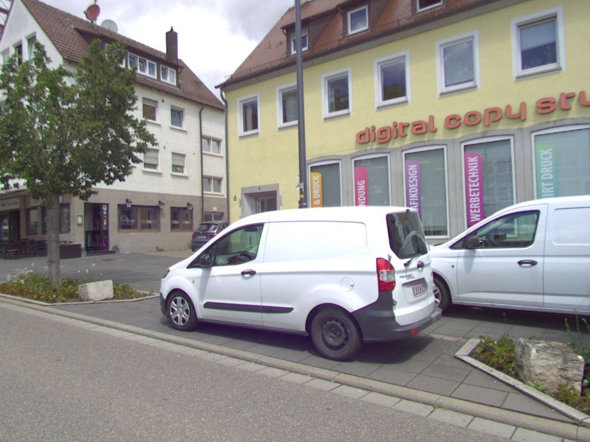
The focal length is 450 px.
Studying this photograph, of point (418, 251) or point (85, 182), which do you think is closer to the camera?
point (418, 251)

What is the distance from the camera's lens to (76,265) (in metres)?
16.6

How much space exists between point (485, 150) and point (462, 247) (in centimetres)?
768

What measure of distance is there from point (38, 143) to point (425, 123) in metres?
10.9

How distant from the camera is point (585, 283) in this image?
20.3ft

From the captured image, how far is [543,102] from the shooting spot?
12719 millimetres

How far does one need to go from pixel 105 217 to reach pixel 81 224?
142cm

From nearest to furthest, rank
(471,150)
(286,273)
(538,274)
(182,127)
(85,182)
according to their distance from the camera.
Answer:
(286,273) → (538,274) → (85,182) → (471,150) → (182,127)

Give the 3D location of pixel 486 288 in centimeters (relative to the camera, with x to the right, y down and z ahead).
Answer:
(275, 95, 683)

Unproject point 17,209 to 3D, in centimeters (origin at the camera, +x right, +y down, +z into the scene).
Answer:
(-1465, -57, 2239)

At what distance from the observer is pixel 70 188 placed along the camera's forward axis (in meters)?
9.88

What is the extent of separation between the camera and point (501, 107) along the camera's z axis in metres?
13.3

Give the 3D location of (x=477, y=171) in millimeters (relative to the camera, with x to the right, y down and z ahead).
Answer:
(5283, -1409, 13687)

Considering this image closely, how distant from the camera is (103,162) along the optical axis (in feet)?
32.8

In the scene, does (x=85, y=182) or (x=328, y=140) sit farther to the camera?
(x=328, y=140)

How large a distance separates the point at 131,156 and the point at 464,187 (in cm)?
956

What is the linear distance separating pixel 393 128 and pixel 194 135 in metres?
14.8

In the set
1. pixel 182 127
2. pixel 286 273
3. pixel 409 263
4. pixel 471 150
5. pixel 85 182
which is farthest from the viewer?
pixel 182 127

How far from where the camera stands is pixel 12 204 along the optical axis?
22.6m

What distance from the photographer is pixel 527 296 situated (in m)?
6.53

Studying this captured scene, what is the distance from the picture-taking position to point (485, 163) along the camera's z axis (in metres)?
13.6

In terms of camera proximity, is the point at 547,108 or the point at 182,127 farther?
the point at 182,127

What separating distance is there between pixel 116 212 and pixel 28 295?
12.9 metres
